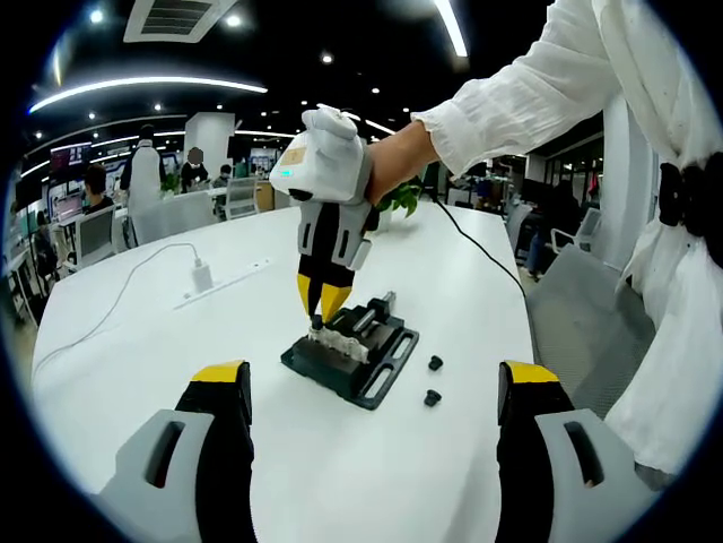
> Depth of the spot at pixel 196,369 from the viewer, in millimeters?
230 millimeters
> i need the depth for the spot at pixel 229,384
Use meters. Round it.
0.08 meters
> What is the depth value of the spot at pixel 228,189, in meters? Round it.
2.70 meters
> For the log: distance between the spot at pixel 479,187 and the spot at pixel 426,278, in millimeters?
4619 millimeters
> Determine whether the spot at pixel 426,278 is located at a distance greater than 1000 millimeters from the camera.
nope
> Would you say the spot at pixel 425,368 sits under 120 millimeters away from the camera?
nope
